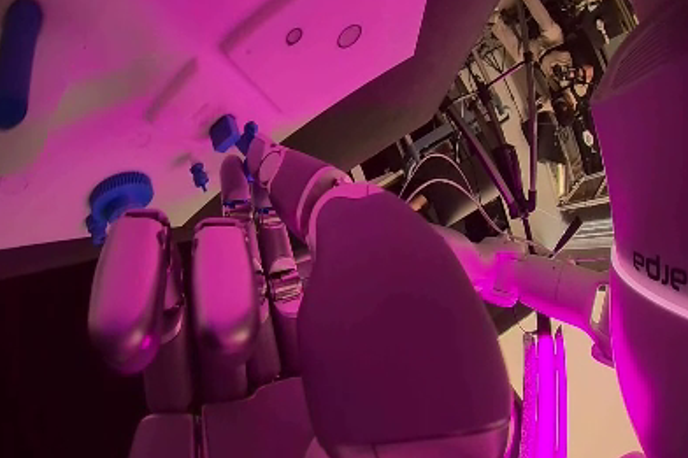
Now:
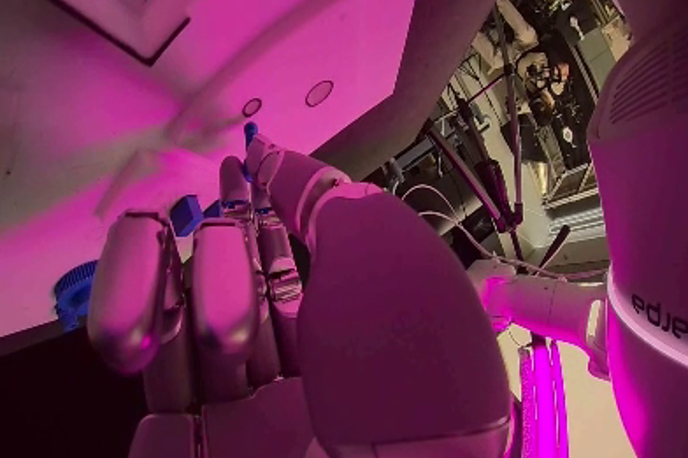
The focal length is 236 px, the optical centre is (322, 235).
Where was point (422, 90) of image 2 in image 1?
[441, 59]
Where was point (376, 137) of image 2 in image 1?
[396, 102]
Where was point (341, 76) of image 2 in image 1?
[368, 24]
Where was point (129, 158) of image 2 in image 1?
[187, 62]
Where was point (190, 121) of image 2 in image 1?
[244, 37]
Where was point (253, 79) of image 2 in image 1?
[299, 10]
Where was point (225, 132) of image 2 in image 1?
[270, 55]
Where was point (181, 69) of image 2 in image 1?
out of view
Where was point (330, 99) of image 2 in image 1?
[358, 44]
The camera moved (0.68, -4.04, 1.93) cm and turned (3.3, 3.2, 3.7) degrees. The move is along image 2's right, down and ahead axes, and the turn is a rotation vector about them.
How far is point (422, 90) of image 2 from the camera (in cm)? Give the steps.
In image 1: (441, 59)
Lens distortion: too large to triangulate
Estimated depth ≈ 29.9 cm
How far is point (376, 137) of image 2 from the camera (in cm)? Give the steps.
In image 1: (396, 102)
Lens distortion: too large to triangulate
Estimated depth ≈ 37.4 cm
